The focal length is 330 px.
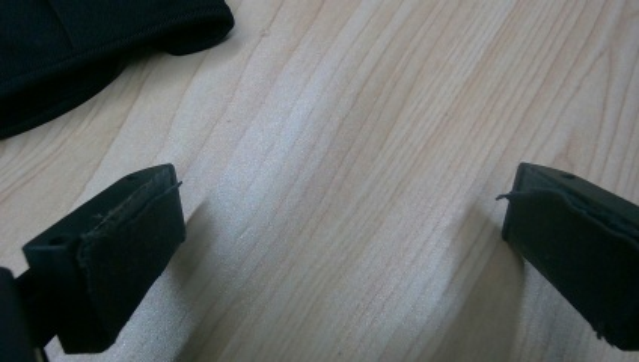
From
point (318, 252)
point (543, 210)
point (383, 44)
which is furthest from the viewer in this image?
point (383, 44)

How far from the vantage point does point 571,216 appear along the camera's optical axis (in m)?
0.064

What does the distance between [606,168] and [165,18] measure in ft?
0.500

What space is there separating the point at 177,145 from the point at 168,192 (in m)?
0.035

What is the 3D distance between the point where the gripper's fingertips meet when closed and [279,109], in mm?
35

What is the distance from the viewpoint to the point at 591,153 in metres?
0.106

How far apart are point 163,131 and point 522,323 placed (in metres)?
0.121

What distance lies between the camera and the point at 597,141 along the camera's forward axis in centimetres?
10.8

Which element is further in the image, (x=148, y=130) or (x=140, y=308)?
(x=148, y=130)

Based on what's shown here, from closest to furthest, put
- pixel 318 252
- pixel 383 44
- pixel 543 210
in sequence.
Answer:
pixel 543 210 → pixel 318 252 → pixel 383 44

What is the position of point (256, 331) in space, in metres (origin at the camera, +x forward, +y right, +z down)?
(0.085, -0.016, 0.039)

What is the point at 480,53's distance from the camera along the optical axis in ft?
0.401

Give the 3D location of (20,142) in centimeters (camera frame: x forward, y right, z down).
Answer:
(10.7, -9.9, -1.3)

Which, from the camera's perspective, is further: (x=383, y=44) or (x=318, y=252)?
(x=383, y=44)

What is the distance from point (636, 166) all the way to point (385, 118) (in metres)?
0.081

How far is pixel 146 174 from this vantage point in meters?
0.076

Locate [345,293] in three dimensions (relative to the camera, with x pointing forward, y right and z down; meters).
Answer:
(0.089, 0.007, 0.030)

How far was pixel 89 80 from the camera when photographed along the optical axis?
0.112m

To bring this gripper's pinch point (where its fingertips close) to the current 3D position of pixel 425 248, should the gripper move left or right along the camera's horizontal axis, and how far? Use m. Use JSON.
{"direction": "right", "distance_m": 0.021}

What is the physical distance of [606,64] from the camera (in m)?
0.120

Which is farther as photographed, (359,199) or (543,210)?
(359,199)

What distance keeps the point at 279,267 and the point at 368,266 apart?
0.082 feet

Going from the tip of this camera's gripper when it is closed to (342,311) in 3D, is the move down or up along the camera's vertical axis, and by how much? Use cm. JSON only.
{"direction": "down", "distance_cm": 3.3}

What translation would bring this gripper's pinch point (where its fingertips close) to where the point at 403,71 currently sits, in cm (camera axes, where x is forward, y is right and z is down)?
(0.7, 2.0, -4.2)

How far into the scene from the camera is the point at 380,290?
0.089 m

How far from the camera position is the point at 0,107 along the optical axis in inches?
4.06
